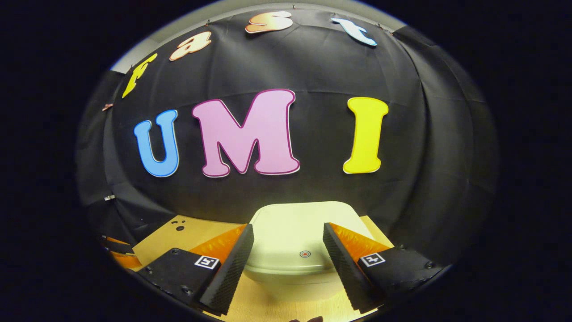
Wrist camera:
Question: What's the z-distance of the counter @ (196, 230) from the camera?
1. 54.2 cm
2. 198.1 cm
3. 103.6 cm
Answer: 1.

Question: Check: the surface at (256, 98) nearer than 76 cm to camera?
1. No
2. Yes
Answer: 2.

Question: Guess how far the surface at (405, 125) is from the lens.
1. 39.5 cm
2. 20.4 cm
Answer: 1.

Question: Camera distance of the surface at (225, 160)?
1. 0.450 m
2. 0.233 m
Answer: 1.

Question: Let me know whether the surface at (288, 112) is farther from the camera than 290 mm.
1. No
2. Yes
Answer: 2.

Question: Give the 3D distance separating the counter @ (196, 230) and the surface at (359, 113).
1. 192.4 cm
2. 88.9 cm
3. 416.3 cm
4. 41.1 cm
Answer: 2.

